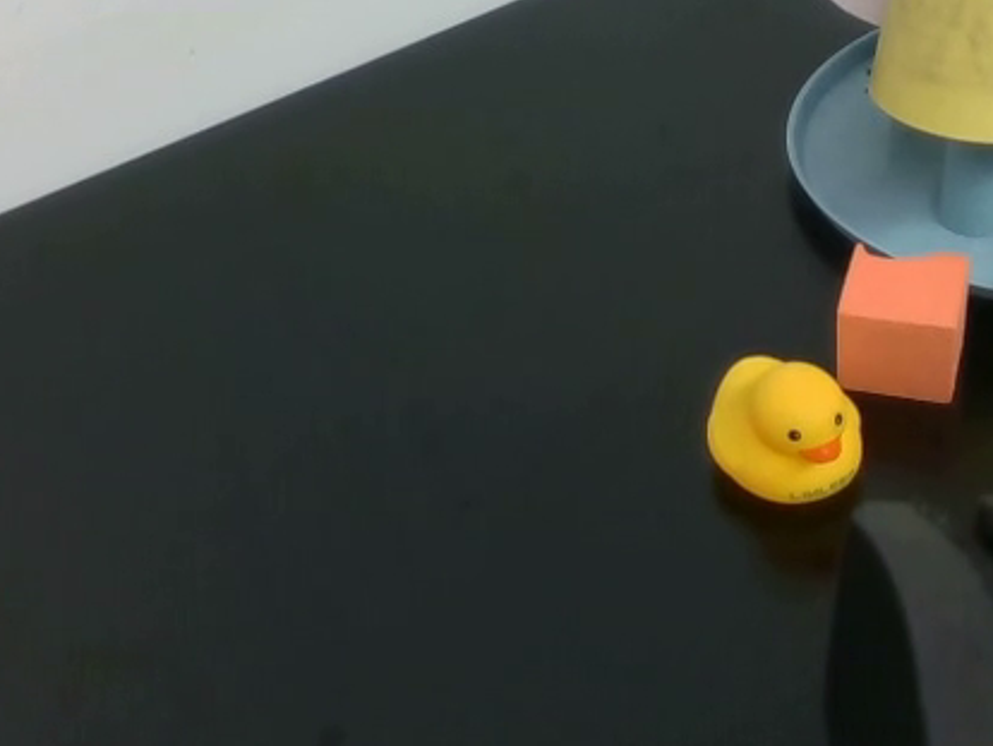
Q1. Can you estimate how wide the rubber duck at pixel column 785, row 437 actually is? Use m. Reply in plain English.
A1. Width-wise, the rubber duck at pixel column 785, row 437 comes in at 0.046m.

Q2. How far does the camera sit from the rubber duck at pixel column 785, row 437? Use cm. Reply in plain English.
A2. The z-distance from the camera to the rubber duck at pixel column 785, row 437 is 44.2cm.

